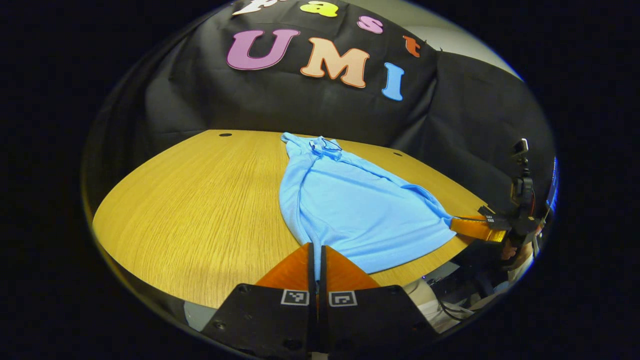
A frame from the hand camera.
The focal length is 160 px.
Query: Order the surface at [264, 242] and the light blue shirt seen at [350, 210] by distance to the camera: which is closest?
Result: the surface at [264, 242]
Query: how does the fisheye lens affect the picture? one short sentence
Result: it bends the scene into a rounded view with black corners.
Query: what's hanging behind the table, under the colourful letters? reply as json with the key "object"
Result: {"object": "black cloth"}
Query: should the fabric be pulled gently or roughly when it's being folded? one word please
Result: gently
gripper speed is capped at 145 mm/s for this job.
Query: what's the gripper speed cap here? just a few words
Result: 145 mm/s
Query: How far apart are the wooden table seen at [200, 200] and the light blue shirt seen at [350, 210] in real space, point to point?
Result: 9.0 inches
